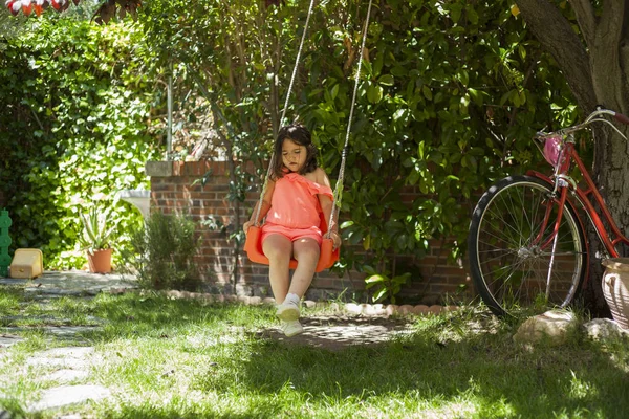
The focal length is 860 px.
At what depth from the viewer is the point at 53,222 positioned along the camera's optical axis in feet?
27.2

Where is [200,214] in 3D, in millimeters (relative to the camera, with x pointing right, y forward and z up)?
(-902, 6832, -37)

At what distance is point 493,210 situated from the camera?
5363mm

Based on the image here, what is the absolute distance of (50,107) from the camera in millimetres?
8414

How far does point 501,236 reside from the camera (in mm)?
5547

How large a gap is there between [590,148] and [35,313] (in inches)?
140

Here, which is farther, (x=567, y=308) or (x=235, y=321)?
(x=235, y=321)

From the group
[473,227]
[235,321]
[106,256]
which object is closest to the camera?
[473,227]

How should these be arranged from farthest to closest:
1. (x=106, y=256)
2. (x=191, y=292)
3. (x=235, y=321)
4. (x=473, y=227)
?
(x=106, y=256), (x=191, y=292), (x=235, y=321), (x=473, y=227)

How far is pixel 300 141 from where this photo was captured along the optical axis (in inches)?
179

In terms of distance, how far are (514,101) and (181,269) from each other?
2.82 metres

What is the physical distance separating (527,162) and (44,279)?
4203mm

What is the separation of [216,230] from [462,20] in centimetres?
254

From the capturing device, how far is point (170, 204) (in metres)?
7.05

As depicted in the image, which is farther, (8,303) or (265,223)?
(8,303)

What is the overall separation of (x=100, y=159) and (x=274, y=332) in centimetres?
403

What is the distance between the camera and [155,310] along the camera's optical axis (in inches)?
214

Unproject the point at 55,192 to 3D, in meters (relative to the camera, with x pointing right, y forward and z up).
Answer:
(-2.49, 8.26, 0.17)

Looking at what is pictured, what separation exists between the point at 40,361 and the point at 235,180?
298 cm

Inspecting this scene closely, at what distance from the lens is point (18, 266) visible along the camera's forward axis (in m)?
7.25

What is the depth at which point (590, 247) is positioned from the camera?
4.31 metres

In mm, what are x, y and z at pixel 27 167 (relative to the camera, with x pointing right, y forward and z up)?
(-2800, 8414, 415)
